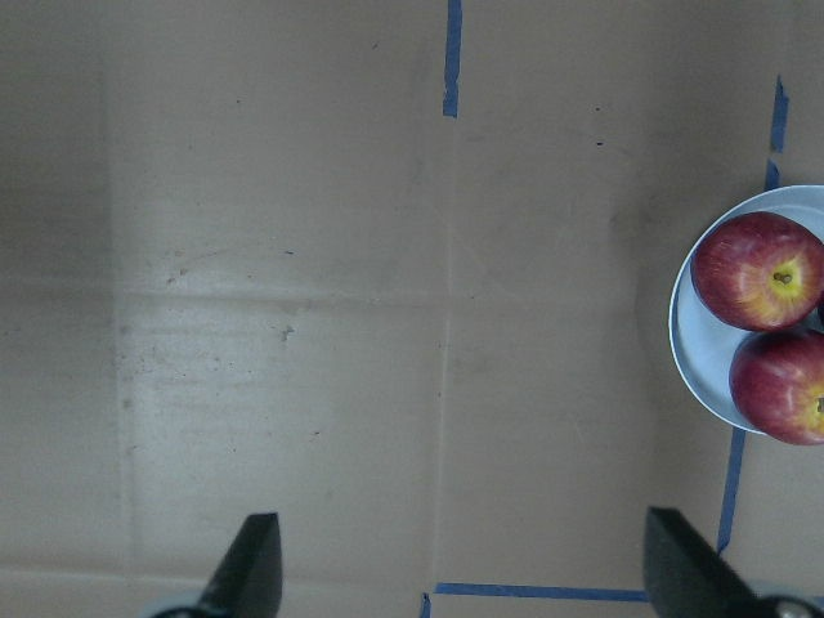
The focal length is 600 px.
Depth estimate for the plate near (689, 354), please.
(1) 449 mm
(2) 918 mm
(1)

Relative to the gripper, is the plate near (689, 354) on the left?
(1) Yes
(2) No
(2)

